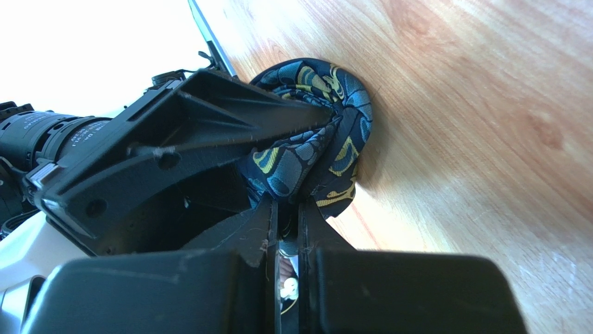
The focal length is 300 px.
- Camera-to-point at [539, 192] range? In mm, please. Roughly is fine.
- 73 mm
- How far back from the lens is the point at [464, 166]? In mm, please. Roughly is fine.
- 93 mm
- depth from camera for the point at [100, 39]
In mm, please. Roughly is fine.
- 749 mm
